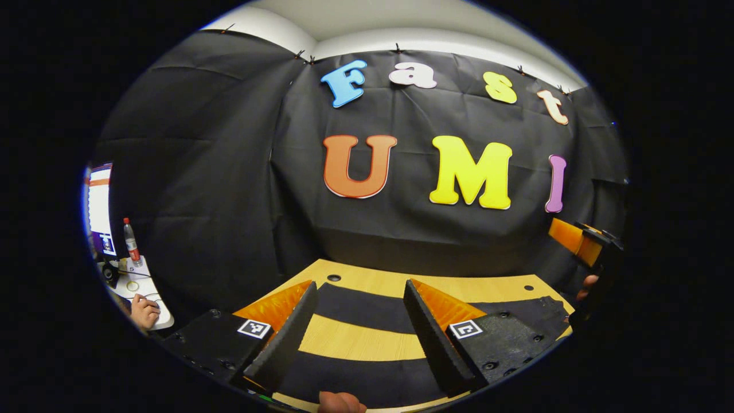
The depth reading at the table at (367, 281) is 67.2 cm.
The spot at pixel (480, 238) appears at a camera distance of 63.4 cm.
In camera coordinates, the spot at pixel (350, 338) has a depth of 34.1 cm.
